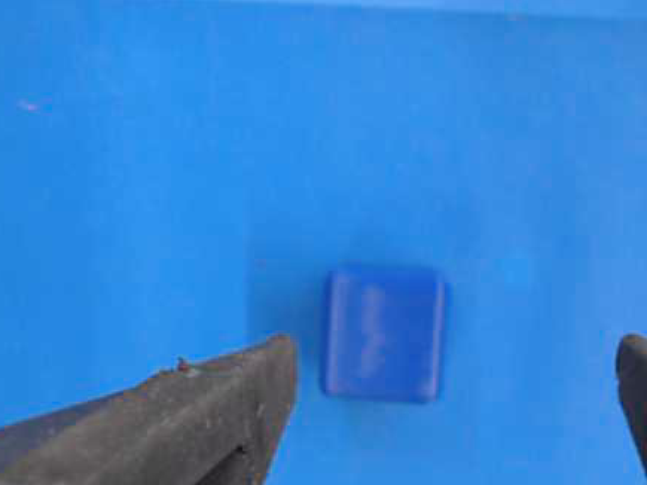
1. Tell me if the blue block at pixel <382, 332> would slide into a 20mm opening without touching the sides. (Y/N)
N
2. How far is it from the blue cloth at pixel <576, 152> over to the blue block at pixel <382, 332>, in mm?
Just about 97mm.
